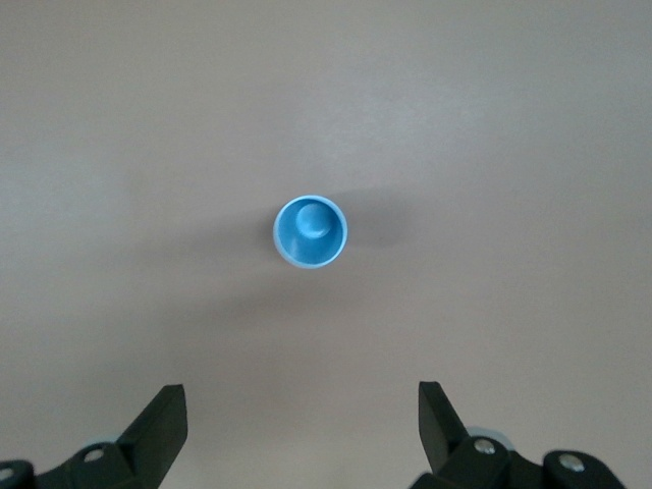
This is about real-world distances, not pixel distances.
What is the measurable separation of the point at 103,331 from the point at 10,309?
0.136 m

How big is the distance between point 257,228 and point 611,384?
1.850ft

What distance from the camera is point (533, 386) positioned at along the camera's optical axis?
57.7 cm

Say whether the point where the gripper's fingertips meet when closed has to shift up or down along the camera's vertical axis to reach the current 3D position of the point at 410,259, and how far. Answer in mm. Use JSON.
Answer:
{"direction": "up", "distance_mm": 42}

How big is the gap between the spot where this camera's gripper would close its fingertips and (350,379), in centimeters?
43.8

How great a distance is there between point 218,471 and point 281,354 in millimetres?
224

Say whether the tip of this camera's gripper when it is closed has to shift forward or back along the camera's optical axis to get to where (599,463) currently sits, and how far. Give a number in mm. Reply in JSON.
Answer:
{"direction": "back", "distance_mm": 70}

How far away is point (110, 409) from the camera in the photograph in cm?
59.2

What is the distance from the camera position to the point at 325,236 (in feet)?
1.696

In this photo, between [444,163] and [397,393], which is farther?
[397,393]

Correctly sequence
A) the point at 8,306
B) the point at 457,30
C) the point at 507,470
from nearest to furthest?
the point at 507,470
the point at 457,30
the point at 8,306

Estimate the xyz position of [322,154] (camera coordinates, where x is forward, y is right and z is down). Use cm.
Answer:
(51.9, -0.8, -12.1)

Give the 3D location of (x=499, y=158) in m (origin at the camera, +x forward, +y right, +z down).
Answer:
(0.517, 0.225, -0.116)

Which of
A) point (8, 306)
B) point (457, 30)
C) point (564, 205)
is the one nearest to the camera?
point (457, 30)

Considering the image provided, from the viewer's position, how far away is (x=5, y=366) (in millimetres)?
580

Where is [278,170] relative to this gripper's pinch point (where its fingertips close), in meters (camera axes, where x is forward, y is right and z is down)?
(0.360, -0.055, -0.160)

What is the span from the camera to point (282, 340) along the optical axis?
1.864ft

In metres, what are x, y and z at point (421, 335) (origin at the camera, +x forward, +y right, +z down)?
(0.564, 0.133, 0.128)

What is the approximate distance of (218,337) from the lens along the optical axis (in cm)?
56.8

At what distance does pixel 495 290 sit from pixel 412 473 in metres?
0.314

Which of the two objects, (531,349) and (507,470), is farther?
(531,349)

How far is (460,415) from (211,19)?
2.117 ft

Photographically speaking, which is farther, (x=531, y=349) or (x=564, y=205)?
(x=531, y=349)

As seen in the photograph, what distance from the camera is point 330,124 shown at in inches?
20.15

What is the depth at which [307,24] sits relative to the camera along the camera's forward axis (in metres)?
0.489

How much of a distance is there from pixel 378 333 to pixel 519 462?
46.5 centimetres

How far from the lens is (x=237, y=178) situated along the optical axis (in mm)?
526
